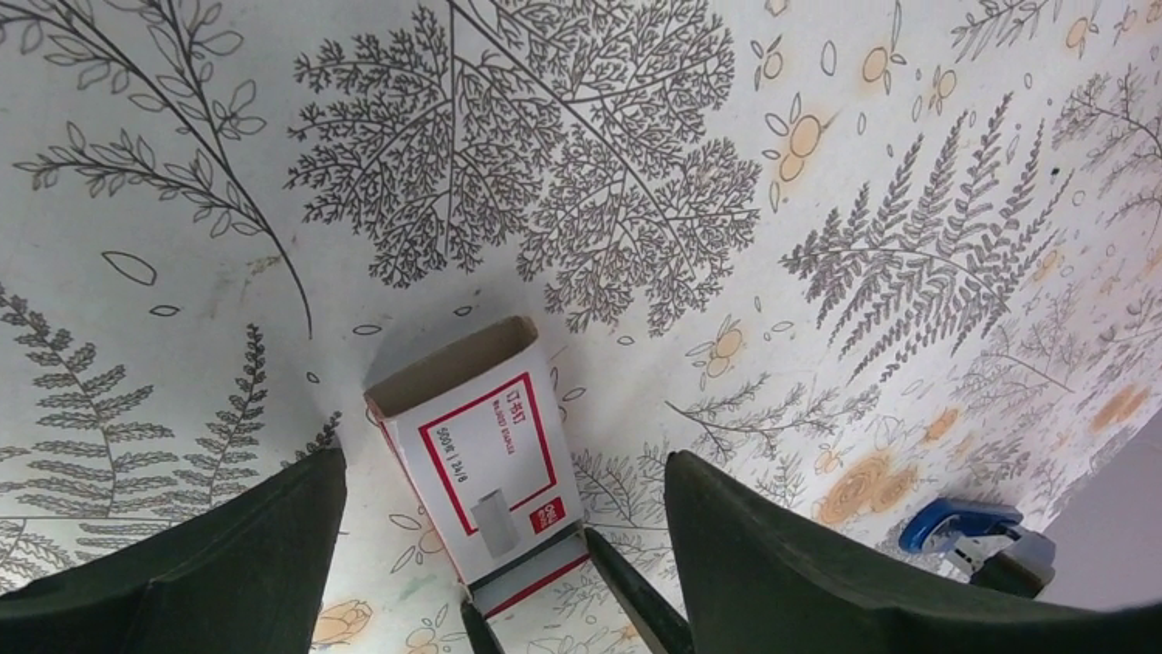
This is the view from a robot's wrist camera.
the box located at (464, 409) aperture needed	3.8 cm
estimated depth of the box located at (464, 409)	14.5 cm
